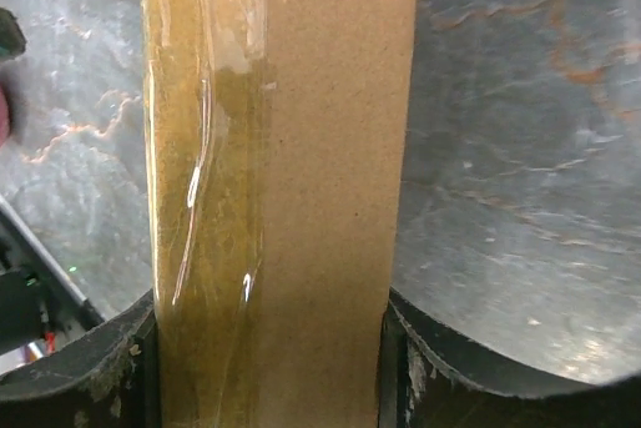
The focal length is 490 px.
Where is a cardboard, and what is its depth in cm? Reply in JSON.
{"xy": [281, 20], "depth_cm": 9.0}
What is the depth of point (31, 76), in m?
0.36
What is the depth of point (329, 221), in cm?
10.0
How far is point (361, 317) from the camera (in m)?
0.11
